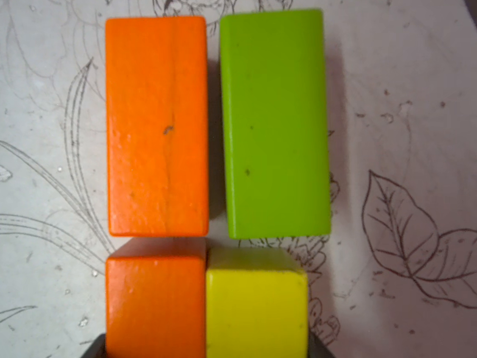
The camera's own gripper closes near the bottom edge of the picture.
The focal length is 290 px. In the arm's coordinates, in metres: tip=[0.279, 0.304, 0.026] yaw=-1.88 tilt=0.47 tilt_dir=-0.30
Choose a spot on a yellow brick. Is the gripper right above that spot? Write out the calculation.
Yellow brick: at (256, 280)
Spot straight below the gripper: (206, 351)
Gap right in the image ≈ 0.014 m
Gap up in the image ≈ 0.025 m
Image right, in the arm's axes = (cos(yaw), sin(yaw)) = (cos(-1.88), sin(-1.88)) = (-0.304, -0.953)
Image up, in the arm's axes = (-sin(yaw), cos(yaw)) = (0.953, -0.304)
Move = gap right * image right + gap up * image up = 0.014 * (-0.304, -0.953) + 0.025 * (0.953, -0.304) = (0.020, -0.021) m
Target = tip + move = (0.279, 0.304) + (0.020, -0.021) = (0.299, 0.283) m
Length of the move = sqrt(0.020^2 + (-0.021)^2) = 0.029 m
Lined up (within 0.02 m)? 0.029 >= 0.02, so no
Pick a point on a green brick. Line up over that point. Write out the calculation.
Green brick: at (273, 62)
Spot straight below the gripper: (206, 351)
Gap right in the image ≈ 0.018 m
Gap up in the image ≈ 0.084 m
Image right, in the arm's axes = (cos(yaw), sin(yaw)) = (cos(-1.88), sin(-1.88)) = (-0.304, -0.953)
Image up, in the arm's axes = (-sin(yaw), cos(yaw)) = (0.953, -0.304)
Move = gap right * image right + gap up * image up = 0.018 * (-0.304, -0.953) + 0.084 * (0.953, -0.304) = (0.075, -0.043) m
Target = tip + move = (0.279, 0.304) + (0.075, -0.043) = (0.354, 0.261) m
Length of the move = sqrt(0.075^2 + (-0.043)^2) = 0.086 m
Already lined up (within 0.02 m)? 0.086 >= 0.02, so no
